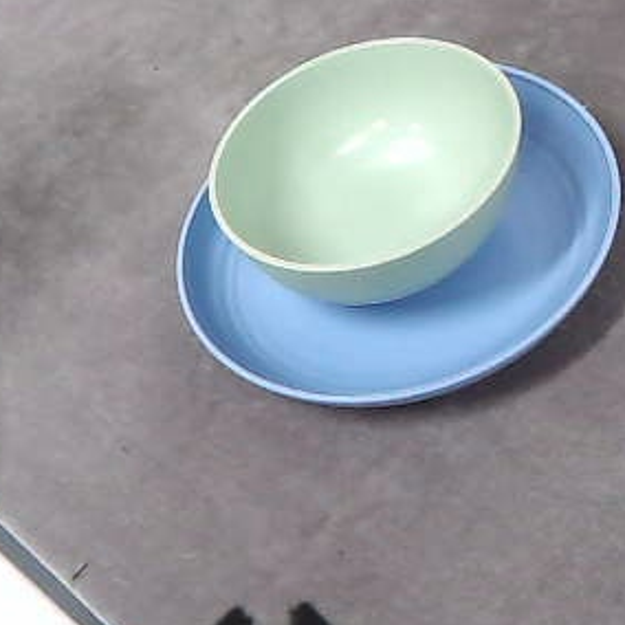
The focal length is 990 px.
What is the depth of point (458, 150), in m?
0.449
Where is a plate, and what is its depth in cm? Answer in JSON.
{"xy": [417, 348], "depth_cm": 42.2}
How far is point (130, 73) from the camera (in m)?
0.601
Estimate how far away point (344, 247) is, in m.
0.464
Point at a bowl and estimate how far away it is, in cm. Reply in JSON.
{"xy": [364, 172], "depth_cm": 47.5}
